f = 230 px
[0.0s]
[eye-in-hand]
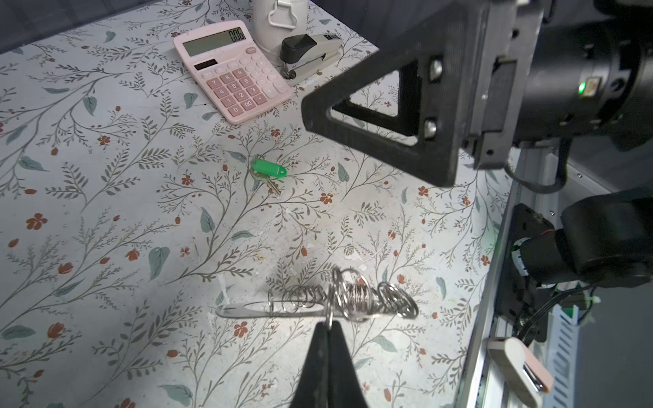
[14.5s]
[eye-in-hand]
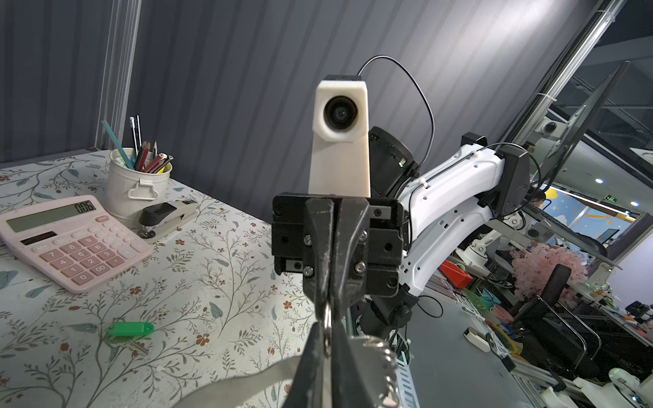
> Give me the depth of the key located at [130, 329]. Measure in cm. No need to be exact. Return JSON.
{"value_cm": 30}
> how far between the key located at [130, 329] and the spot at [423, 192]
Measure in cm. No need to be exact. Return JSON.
{"value_cm": 43}
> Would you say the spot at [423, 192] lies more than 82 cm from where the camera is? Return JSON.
{"value": false}
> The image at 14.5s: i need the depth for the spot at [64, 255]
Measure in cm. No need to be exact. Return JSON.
{"value_cm": 32}
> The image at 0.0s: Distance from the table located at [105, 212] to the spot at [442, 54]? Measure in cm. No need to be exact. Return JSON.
{"value_cm": 34}
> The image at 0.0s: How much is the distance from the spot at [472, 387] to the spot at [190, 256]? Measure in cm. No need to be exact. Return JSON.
{"value_cm": 35}
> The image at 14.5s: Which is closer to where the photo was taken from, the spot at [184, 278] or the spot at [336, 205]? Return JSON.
{"value": "spot at [336, 205]"}
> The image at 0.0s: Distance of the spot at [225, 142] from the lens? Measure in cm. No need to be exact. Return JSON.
{"value_cm": 33}
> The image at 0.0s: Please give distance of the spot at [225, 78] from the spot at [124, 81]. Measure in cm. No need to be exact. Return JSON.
{"value_cm": 14}
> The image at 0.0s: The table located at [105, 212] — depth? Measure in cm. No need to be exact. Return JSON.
{"value_cm": 26}
